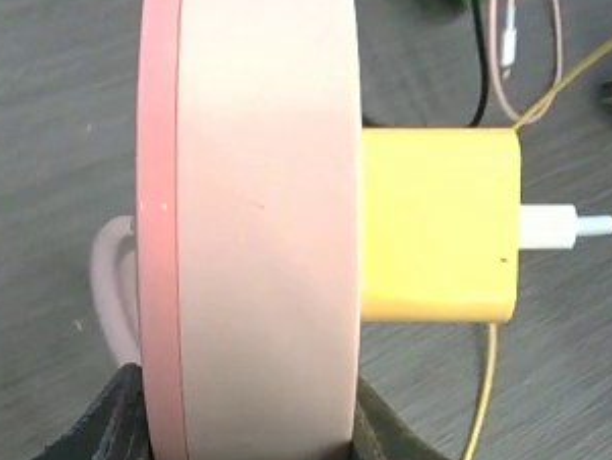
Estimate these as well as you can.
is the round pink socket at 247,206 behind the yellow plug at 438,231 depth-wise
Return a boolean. false
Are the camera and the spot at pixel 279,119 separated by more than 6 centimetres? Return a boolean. true
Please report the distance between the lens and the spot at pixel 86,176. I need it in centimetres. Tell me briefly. From where the picture was taken, the spot at pixel 86,176 is about 33.0 centimetres away.
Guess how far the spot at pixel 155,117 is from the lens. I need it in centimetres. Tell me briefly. The camera is separated from the spot at pixel 155,117 by 9.8 centimetres.
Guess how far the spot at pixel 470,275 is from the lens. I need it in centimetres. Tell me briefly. Seen from the camera, the spot at pixel 470,275 lies at a depth of 16.7 centimetres.
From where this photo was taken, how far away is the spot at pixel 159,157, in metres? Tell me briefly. The estimated depth of the spot at pixel 159,157 from the camera is 0.097 metres.
